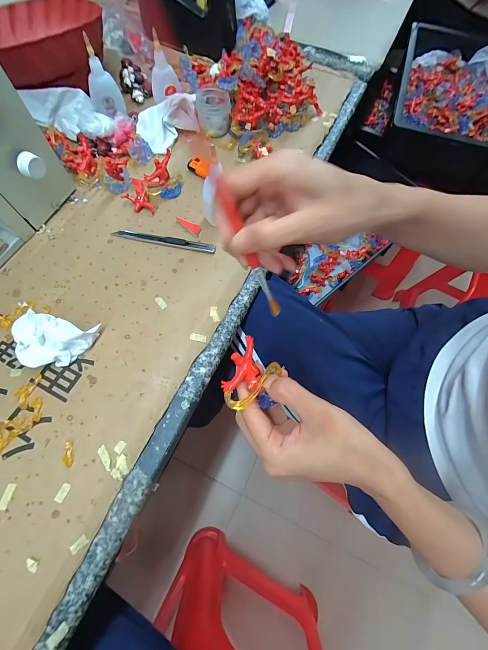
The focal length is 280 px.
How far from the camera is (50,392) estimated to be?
298mm

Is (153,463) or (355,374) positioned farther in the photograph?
(355,374)

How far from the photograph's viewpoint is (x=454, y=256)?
0.940 ft

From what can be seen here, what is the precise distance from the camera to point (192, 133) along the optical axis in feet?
1.514

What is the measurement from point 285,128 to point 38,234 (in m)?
0.409

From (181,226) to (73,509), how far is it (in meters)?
0.339

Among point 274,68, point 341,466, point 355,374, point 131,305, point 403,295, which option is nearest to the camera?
point 341,466

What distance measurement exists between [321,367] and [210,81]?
19.60 inches

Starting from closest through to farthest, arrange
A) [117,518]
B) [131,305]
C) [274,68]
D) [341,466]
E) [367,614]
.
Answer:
[341,466]
[117,518]
[131,305]
[274,68]
[367,614]

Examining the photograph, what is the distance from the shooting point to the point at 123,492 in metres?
0.271

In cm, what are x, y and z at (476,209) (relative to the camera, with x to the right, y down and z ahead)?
(20.8, -10.3, 25.1)

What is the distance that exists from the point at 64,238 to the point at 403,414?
1.655 feet

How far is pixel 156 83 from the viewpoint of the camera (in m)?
0.449

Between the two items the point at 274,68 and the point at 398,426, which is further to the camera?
the point at 274,68

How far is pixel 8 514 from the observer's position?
255 mm

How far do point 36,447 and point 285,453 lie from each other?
24.8 centimetres

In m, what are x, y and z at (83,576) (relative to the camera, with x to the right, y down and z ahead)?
(-0.140, 0.220, 0.246)

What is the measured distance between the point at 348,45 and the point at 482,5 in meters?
0.425

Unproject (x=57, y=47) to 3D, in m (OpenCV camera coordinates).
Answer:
(-0.250, -0.372, 0.377)

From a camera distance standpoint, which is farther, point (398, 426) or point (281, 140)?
point (281, 140)

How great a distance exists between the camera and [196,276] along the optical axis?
356 mm

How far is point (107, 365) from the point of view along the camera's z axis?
1.014 feet

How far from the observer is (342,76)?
53.3 cm
